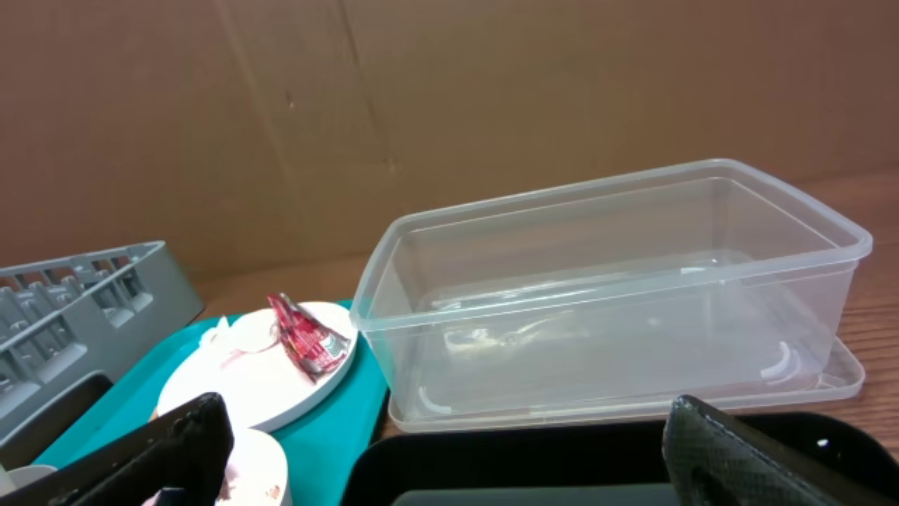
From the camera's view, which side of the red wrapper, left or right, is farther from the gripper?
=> left
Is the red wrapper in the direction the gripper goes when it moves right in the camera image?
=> no
